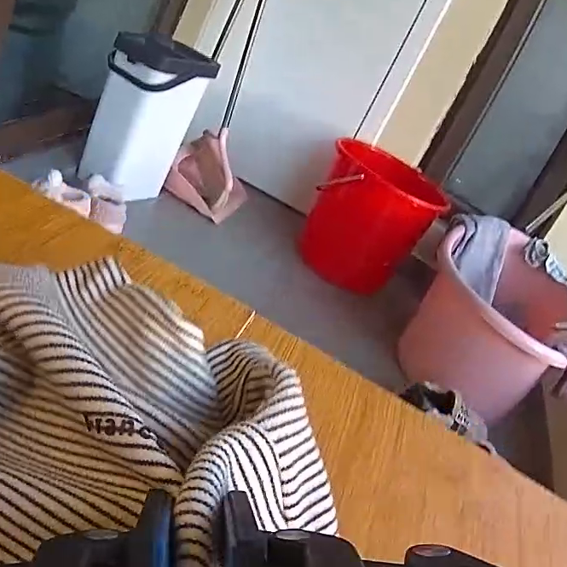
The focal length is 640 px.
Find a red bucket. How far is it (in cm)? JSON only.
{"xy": [370, 226], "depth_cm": 153.0}
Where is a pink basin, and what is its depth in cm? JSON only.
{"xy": [494, 332], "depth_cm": 122.0}
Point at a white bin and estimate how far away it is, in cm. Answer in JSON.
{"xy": [153, 119], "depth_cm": 139.9}
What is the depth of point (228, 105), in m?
1.606
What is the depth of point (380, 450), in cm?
30.5
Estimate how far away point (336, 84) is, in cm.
168.1
